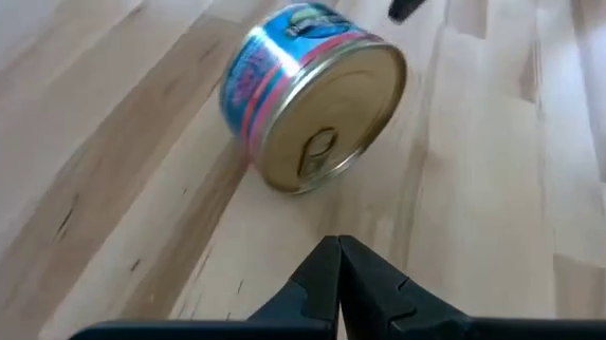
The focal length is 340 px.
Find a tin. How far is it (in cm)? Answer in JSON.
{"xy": [315, 78], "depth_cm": 12.8}
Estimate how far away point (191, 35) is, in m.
0.245
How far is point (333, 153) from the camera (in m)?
0.180
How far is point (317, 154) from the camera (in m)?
0.169
